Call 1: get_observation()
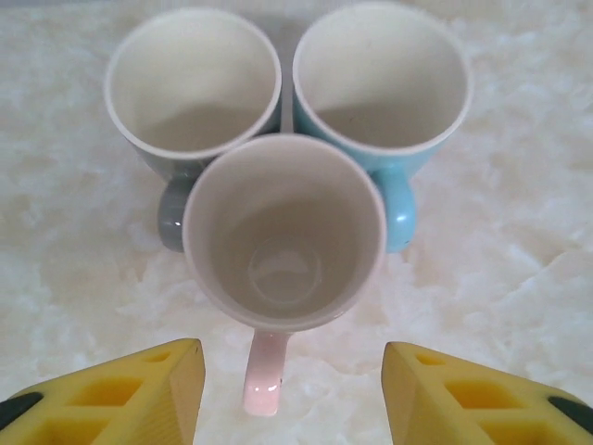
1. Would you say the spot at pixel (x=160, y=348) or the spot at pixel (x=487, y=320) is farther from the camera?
spot at pixel (x=487, y=320)
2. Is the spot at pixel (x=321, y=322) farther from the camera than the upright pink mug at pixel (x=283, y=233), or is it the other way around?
upright pink mug at pixel (x=283, y=233)
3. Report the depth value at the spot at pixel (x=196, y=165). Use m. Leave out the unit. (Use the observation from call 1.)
0.16
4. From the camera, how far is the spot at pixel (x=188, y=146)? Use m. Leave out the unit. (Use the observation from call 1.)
0.24
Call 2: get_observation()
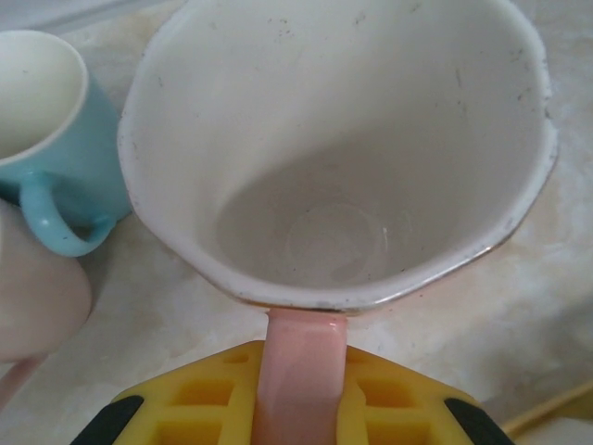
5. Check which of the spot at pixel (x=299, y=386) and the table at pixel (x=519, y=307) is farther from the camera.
table at pixel (x=519, y=307)
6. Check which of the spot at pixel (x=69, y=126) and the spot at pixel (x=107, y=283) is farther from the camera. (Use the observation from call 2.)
spot at pixel (x=107, y=283)
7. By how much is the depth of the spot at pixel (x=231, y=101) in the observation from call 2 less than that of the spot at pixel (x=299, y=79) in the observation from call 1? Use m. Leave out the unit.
0.06
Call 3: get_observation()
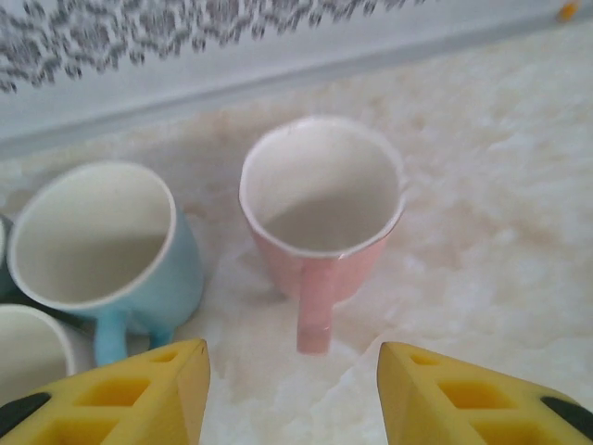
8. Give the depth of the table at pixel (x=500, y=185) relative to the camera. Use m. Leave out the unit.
0.31
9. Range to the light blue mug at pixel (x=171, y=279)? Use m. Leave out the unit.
0.19
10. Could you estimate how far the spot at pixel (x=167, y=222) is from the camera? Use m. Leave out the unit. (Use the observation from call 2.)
0.07
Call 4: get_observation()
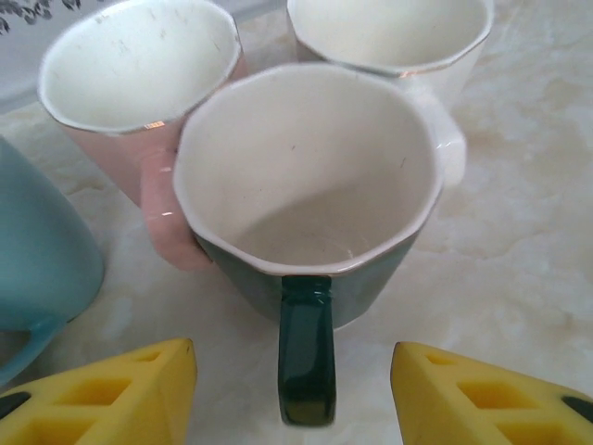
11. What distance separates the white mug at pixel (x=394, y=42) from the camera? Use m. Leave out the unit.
0.19
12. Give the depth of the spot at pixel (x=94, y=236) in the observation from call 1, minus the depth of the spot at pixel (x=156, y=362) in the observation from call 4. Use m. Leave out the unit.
0.17
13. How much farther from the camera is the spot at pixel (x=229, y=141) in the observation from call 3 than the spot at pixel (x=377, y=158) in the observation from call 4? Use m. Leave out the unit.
0.21
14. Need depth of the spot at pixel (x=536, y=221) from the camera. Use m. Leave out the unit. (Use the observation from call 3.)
0.29
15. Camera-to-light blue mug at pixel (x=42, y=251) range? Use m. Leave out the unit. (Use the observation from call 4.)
0.16
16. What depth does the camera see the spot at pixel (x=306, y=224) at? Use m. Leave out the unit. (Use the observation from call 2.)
0.17
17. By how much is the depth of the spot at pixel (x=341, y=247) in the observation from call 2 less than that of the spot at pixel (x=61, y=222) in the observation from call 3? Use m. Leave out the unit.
0.03
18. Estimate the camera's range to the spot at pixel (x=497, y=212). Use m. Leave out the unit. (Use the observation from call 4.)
0.22
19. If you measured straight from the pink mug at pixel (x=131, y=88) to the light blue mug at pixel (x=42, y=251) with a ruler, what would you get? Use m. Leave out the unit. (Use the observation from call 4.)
0.08
